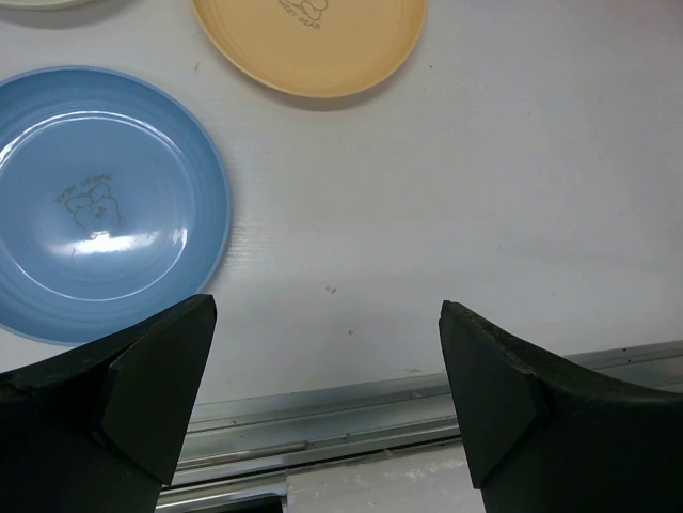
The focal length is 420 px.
<question>Guess how far pixel column 316, row 100 is from the lens. (Unit: inches) Digits only.</question>
<answer>14.1</answer>
<question>What distance is pixel column 604, row 28 from the camera at in inches? Digits only.</question>
<answer>16.8</answer>
<question>I'm trying to figure out if pixel column 46, row 460 or pixel column 623, row 138 is closer to the camera. Which?</question>
<answer>pixel column 46, row 460</answer>
<question>At what distance from the camera does pixel column 462, row 247 appear in inches? Digits only.</question>
<answer>15.1</answer>
<question>please estimate depth for pixel column 263, row 374
(Unit: inches) Digits only.</question>
<answer>13.4</answer>
